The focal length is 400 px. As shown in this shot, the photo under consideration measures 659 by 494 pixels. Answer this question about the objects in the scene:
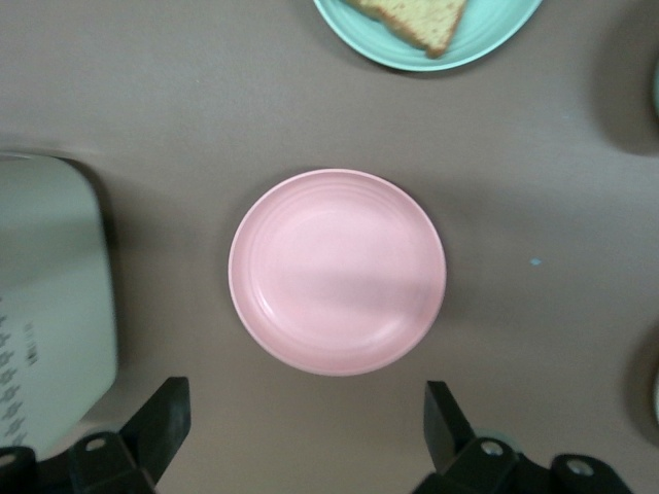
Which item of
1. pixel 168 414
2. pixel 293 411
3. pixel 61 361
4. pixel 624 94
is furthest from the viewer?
pixel 293 411

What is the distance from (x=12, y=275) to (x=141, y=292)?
0.454 ft

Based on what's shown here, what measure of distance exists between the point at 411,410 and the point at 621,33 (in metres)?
0.40

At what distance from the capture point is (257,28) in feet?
1.10

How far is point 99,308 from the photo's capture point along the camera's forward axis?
0.36m

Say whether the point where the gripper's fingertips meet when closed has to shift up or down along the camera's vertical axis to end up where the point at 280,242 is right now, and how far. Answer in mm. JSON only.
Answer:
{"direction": "up", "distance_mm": 71}

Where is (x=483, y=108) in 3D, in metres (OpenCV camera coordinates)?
(0.131, -0.125, 0.346)

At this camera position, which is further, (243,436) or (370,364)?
(243,436)

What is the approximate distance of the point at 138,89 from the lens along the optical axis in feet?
1.15

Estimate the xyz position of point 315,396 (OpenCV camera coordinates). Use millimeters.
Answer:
(-18, 156, 427)

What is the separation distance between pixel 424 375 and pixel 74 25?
1.504ft

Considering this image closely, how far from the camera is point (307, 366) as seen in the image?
0.40 meters

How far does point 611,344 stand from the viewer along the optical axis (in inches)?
15.69

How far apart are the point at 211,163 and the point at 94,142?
10.9 centimetres

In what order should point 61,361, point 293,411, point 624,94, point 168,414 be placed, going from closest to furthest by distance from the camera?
point 168,414, point 61,361, point 624,94, point 293,411

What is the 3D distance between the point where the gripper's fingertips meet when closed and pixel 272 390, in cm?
28.2

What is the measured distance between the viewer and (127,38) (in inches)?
13.36

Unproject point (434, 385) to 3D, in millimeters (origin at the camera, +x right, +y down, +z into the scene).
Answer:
(36, 48, 143)

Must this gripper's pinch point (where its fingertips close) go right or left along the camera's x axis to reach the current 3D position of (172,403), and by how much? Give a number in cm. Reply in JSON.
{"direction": "left", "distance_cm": 4.4}

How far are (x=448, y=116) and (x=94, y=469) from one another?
1.133 ft

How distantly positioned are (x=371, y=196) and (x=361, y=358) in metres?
0.16

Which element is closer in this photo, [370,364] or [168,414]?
[168,414]

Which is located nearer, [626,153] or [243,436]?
[626,153]

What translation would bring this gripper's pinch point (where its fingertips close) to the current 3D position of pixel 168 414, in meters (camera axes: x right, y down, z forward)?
(-0.044, -0.009, -0.034)

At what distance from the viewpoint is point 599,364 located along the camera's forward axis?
1.327ft

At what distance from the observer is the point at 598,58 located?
1.091 feet

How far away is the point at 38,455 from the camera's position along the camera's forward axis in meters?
0.31
